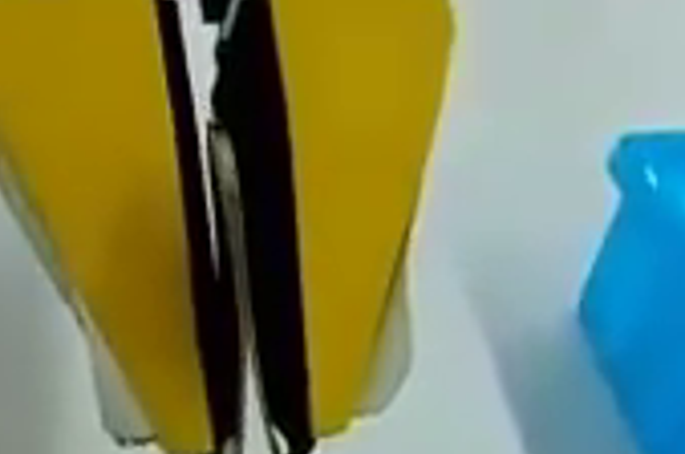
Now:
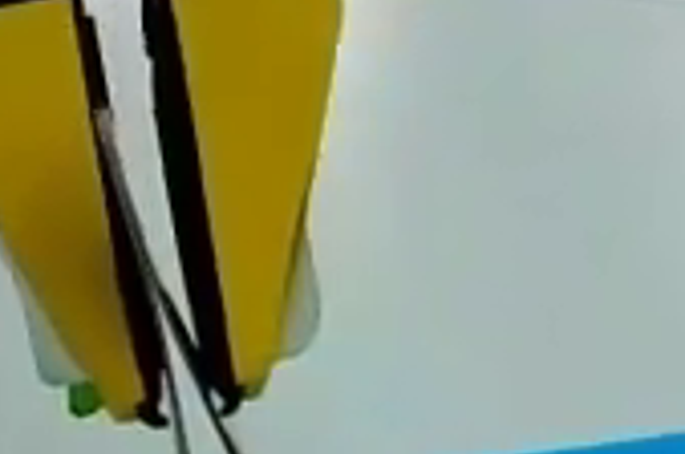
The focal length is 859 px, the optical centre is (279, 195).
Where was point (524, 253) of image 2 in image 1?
[639, 15]
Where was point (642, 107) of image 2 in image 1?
out of view
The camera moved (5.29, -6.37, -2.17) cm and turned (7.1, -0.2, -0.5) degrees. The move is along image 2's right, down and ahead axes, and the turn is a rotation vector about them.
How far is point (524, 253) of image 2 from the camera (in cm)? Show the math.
Match in image 1: (639, 15)
Lens distortion: too large to triangulate
Depth ~ 40.1 cm
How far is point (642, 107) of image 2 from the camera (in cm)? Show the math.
Match in image 1: out of view, so can't triangulate
Depth ~ 56.1 cm
